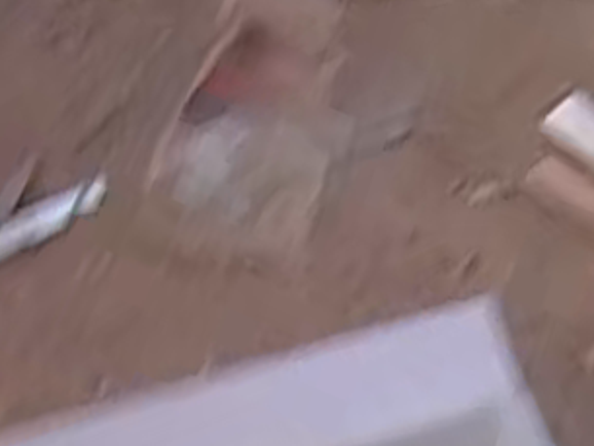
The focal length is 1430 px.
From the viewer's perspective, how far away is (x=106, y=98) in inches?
70.98

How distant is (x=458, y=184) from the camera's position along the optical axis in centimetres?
152.0

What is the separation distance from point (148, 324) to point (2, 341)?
147 millimetres

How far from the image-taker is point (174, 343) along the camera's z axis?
4.998ft

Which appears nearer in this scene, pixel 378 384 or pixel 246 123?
pixel 378 384

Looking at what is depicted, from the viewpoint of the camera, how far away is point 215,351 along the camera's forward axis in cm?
152.6

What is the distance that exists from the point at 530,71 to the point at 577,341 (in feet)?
1.106

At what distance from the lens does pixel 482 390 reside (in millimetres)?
921

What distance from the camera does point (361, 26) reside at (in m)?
1.655

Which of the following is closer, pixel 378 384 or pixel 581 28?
pixel 378 384

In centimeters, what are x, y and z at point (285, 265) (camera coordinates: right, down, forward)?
(-1.1, 4.4, 151.6)

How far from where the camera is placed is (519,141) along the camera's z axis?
162.2 centimetres

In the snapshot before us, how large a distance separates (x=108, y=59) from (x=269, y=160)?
38.7 centimetres

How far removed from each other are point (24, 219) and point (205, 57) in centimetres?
34.9

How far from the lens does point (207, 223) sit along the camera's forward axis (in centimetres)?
151.4

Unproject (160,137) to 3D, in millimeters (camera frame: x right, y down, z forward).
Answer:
(-168, -107, 1791)

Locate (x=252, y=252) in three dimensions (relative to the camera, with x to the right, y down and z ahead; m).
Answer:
(-0.046, 0.030, 1.517)

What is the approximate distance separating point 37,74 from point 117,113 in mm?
112

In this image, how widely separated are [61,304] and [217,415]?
609 millimetres

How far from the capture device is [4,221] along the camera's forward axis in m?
1.556
